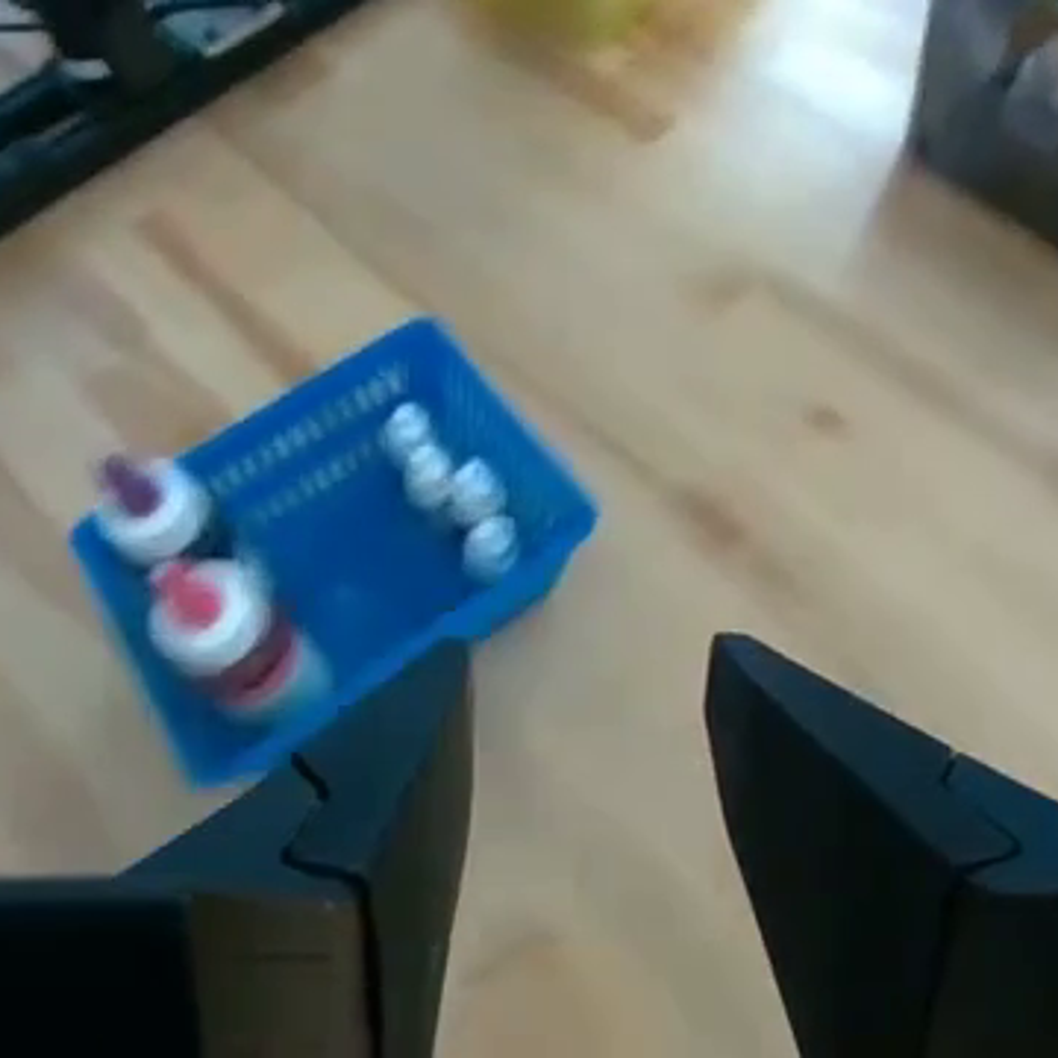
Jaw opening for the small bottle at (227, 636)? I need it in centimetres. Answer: 3 cm.
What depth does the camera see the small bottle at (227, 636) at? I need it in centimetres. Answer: 27 cm.
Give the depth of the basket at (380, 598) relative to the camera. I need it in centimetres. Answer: 37 cm.
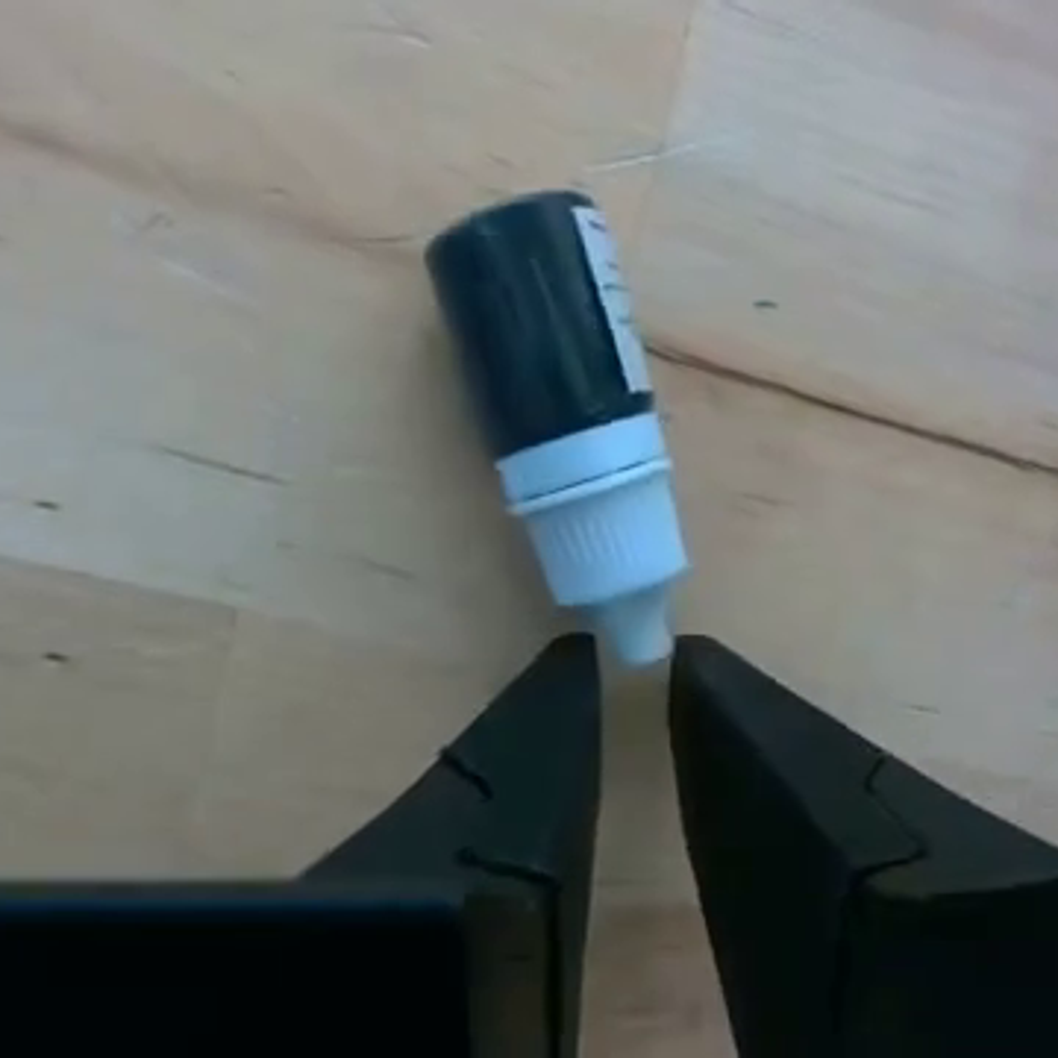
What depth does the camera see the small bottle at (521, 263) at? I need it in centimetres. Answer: 8 cm.
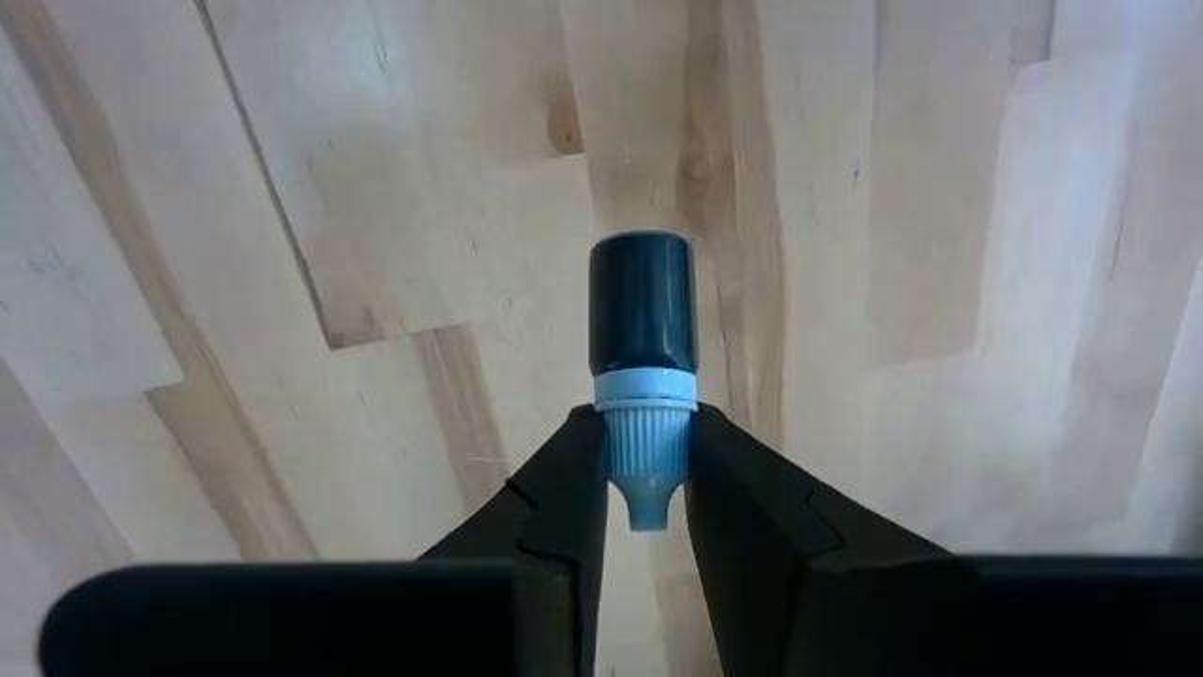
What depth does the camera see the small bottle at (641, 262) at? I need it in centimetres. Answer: 10 cm.
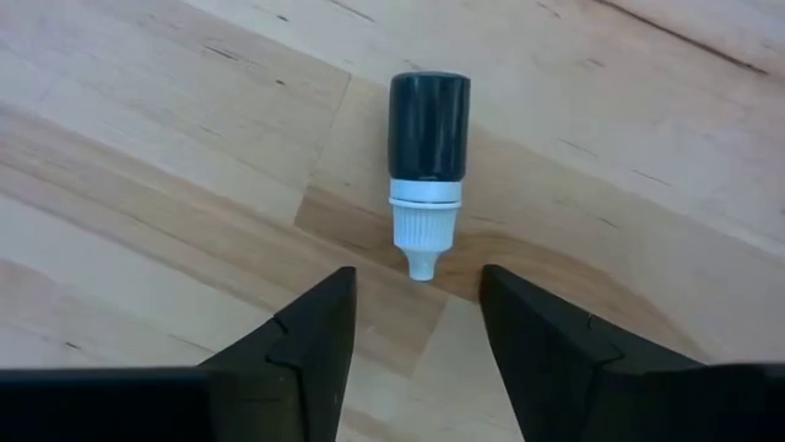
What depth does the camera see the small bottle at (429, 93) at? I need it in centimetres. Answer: 8 cm.
